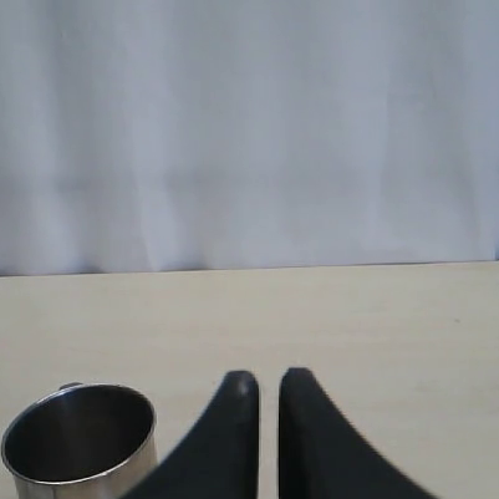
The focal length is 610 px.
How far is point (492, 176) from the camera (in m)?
0.702
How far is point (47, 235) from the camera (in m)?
0.743
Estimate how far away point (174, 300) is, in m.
0.683
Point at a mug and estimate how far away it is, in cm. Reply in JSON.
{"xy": [79, 447], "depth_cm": 40.0}
